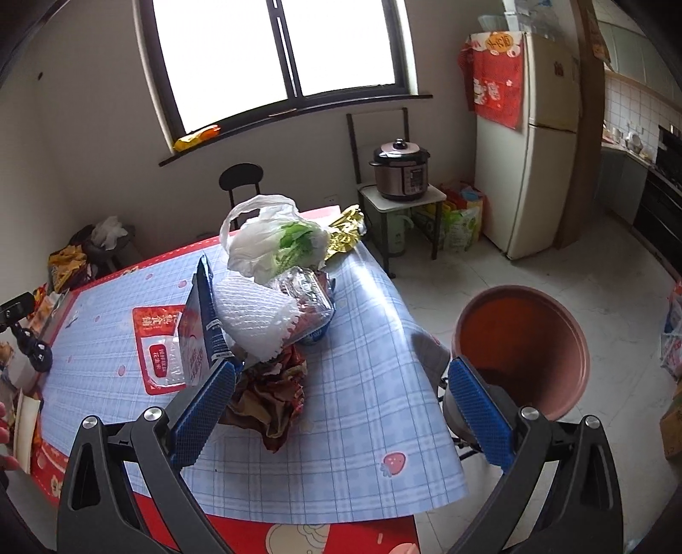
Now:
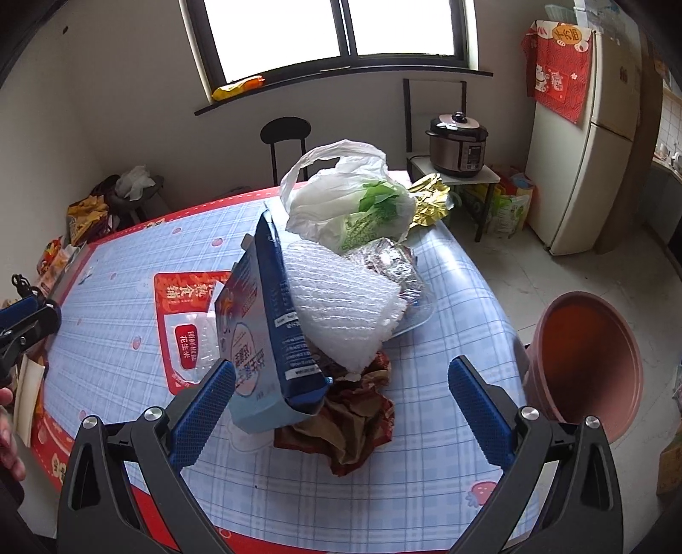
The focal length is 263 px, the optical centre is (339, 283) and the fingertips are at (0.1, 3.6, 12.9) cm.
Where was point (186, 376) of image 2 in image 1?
[159, 382]
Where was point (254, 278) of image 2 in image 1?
[197, 303]
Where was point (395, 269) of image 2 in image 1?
[299, 288]
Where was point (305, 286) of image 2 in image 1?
[227, 303]
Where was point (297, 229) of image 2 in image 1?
[236, 267]
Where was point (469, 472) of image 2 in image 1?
[380, 446]
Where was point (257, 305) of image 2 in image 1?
[198, 322]
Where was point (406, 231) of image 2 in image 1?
[324, 258]
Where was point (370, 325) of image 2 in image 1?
[265, 325]
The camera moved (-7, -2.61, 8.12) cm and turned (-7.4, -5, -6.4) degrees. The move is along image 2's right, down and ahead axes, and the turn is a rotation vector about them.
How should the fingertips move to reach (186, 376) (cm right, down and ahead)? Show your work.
Match in image 1: (159, 382)
Lens distortion: too large to triangulate
Depth by eye ≈ 21.9 cm
Right of the camera ≈ -15.3 cm
Down from the camera ≈ 9.3 cm
From the fingertips = (right, down, depth) - fingertips = (-15.3, 9.3, 21.9) - (0.1, 3.6, 12.9) = (-15.4, 5.7, 9.0) cm
Between the fingers? no
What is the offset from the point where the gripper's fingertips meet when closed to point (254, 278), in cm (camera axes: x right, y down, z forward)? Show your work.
Match in image 1: (197, 303)
Lens distortion: too large to triangulate
Depth by eye ≈ 19.4 cm
Right of the camera ≈ -6.5 cm
Down from the camera ≈ -0.4 cm
From the fingertips = (right, down, depth) - fingertips = (-6.5, -0.4, 19.4) - (0.1, 3.6, 12.9) = (-6.6, -4.0, 6.5) cm
Between the fingers? no
